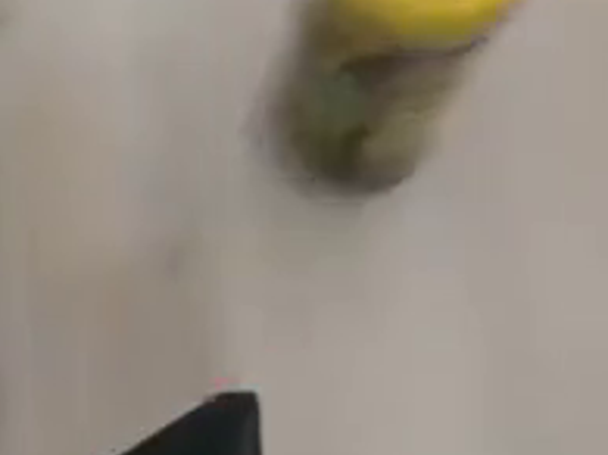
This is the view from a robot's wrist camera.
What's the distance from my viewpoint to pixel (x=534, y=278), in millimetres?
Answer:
301 mm
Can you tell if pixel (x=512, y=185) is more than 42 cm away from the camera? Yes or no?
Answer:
no
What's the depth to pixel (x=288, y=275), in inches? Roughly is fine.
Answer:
12 in
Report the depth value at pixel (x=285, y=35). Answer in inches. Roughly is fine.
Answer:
13 in
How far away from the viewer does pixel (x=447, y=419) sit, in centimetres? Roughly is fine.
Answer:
28 cm
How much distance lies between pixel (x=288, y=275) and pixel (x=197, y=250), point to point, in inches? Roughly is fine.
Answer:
6 in
